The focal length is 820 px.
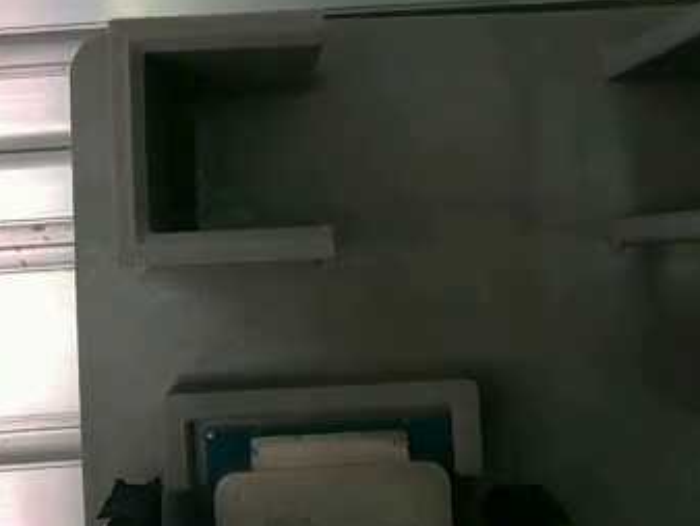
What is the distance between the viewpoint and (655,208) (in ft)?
0.563

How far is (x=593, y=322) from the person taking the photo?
171 mm

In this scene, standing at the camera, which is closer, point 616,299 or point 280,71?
point 280,71

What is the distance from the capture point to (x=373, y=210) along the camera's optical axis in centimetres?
16.5

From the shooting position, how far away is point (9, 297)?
16.3 cm

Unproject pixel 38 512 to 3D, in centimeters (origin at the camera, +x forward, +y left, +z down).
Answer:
(16.5, 6.3, 5.1)

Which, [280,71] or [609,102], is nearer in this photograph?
[280,71]

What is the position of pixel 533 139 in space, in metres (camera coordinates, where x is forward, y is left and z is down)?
(0.168, -0.037, -0.025)

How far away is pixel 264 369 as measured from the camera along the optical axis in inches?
6.43

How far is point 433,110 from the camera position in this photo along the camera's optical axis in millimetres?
166

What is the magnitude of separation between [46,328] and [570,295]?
0.107m

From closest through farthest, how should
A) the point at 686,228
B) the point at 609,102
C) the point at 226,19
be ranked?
the point at 226,19
the point at 686,228
the point at 609,102

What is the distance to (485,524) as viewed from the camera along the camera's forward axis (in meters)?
0.148

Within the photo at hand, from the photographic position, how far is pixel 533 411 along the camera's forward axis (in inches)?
6.70

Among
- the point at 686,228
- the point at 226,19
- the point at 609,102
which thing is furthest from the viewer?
the point at 609,102

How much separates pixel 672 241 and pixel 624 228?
1.2 centimetres

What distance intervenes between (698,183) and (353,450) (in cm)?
8.9

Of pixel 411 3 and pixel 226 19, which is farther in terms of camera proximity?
pixel 411 3

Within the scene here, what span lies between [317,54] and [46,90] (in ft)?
0.213

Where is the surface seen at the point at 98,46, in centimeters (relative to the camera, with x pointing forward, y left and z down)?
(15.8, 5.1, -4.3)

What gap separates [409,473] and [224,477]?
33 mm

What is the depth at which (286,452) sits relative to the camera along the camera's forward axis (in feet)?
0.495

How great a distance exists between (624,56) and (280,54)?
7.2cm
